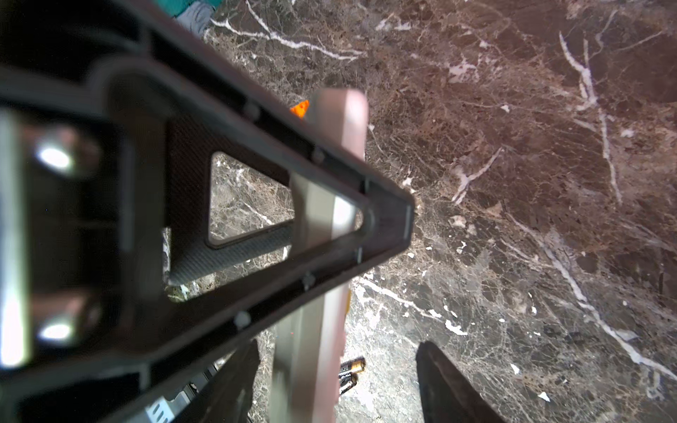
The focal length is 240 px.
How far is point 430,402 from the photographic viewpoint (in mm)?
81

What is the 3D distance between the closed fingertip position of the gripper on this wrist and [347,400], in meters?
0.219

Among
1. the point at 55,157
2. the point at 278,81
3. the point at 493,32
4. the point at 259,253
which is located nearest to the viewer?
the point at 55,157

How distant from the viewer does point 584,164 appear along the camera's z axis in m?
0.225

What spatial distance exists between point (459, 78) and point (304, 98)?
192mm

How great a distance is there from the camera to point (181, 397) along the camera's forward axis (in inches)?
12.90

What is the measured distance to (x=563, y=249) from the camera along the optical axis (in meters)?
0.223

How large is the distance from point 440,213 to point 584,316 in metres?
0.147

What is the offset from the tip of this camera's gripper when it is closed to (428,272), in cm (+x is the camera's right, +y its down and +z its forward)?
(10.0, 0.3, 16.0)

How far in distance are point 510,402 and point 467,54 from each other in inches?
13.31

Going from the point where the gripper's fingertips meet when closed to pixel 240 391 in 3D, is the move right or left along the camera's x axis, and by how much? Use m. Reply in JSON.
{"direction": "left", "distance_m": 0.030}

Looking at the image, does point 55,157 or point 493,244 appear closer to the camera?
point 55,157

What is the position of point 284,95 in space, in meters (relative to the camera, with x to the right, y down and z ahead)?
(-0.073, -0.165, 0.337)

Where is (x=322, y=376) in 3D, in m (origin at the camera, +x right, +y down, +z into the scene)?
(-0.004, 0.043, 0.069)

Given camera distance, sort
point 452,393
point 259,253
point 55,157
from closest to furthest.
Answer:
point 55,157 → point 452,393 → point 259,253

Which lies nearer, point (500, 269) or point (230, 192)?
point (500, 269)

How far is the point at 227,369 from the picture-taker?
7.5cm

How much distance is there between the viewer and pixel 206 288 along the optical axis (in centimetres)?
33.8

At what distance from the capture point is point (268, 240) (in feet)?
0.342

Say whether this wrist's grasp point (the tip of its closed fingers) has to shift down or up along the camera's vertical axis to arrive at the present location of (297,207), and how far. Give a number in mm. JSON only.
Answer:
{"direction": "up", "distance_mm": 54}

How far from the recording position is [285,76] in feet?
1.117

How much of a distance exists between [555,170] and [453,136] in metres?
0.099

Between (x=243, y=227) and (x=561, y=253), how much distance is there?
35.8 cm

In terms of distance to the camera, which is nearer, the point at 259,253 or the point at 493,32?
the point at 259,253

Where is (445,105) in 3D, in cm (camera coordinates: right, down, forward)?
(12.5, -12.2, 26.9)

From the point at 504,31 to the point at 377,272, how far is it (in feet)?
0.935

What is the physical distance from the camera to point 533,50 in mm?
249
